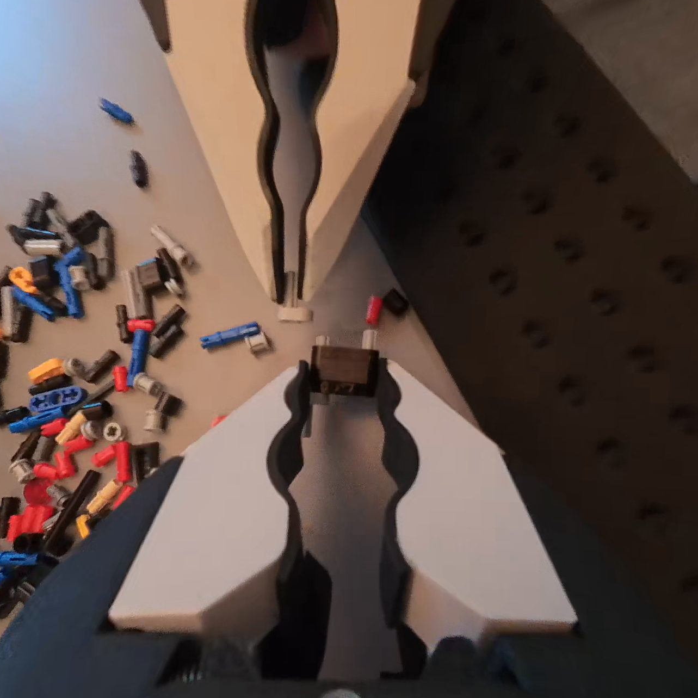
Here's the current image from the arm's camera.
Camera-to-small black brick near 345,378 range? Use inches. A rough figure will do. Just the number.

6

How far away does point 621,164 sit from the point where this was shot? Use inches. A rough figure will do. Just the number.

6

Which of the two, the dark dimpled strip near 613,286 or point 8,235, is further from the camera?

point 8,235

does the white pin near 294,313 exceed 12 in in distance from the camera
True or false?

False.

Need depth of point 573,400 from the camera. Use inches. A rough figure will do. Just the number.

5

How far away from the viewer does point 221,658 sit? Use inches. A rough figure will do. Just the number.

2

